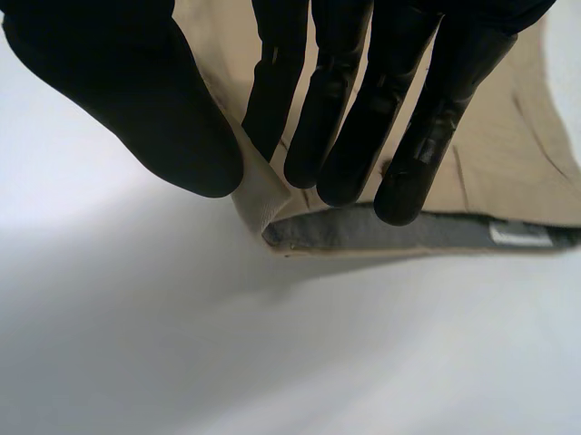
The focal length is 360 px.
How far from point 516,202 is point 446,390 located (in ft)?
0.61

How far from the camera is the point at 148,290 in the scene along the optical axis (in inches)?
7.45

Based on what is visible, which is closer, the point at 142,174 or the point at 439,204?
the point at 142,174

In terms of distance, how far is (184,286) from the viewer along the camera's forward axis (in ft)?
0.64

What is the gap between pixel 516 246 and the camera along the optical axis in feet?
1.00

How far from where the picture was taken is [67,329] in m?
0.17

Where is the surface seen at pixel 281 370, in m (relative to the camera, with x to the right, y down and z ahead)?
(-0.003, 0.088, 0.200)

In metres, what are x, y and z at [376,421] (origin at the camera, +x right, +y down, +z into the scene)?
(0.052, 0.122, 0.208)

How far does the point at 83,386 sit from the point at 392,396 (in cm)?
17.1

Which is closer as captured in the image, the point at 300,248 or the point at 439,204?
the point at 300,248

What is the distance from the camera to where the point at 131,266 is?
19.0 cm

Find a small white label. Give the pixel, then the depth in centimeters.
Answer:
[522,235], 31.2 centimeters

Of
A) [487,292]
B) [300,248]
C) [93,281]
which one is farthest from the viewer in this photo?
[487,292]

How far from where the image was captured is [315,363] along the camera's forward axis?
207 millimetres

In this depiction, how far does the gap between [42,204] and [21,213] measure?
1.0 cm

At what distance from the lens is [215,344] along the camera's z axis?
0.19m

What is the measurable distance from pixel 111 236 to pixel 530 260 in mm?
327

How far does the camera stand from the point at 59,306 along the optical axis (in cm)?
17.4
